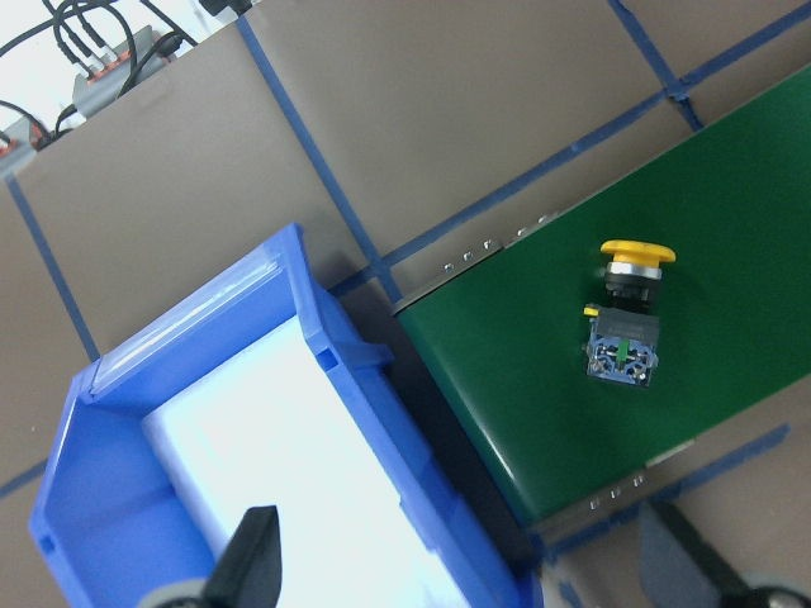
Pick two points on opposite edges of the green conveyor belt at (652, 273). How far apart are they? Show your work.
Real size ≈ 14.6 cm
Endpoints: (603, 191), (735, 412)
Size in pixels = √((735 − 603)² + (412 − 191)²) = 257 px
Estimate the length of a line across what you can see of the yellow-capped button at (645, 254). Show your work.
Real size ≈ 4.1 cm
Endpoints: (601, 247), (675, 259)
Size in pixels = √((675 − 601)² + (259 − 247)²) = 75 px
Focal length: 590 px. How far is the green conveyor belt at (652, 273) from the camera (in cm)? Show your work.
Depth = focal length × real size / size in pixels = 590 × 14.6 / 257 = 33.5 cm
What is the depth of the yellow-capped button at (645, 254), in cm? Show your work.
Depth = focal length × real size / size in pixels = 590 × 4.1 / 75 = 32.3 cm
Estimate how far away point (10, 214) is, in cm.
49.4
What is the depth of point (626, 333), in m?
0.334
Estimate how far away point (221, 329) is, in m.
0.399
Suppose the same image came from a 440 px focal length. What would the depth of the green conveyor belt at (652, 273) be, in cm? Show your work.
Depth = focal length × real size / size in pixels = 440 × 14.6 / 257 = 25.0 cm
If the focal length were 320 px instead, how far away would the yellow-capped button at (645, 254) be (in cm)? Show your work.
Depth = focal length × real size / size in pixels = 320 × 4.1 / 75 = 17.5 cm
